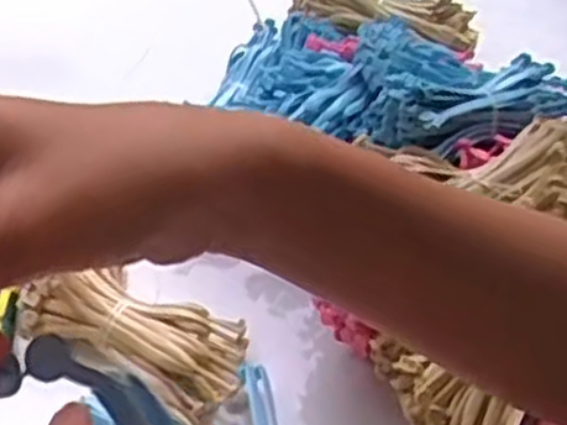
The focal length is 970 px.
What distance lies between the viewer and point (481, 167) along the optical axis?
0.77 metres

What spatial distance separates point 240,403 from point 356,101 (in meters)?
0.28

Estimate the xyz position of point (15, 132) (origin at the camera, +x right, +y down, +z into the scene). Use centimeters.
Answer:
(-6.7, -2.0, 23.4)

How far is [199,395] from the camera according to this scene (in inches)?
31.01

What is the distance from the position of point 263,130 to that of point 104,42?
37.58 inches

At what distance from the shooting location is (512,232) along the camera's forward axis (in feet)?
1.02

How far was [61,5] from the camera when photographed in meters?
1.15

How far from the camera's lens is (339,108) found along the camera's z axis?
85.5 cm

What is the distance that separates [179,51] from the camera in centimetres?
118.4

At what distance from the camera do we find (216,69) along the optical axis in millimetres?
1196

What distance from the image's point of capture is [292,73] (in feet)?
3.00

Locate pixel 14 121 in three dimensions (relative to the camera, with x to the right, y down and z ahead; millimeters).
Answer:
(-68, -23, 238)

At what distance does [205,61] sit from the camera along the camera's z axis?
1.19 metres

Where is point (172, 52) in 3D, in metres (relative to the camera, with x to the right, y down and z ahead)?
(-0.139, -0.200, 1.189)
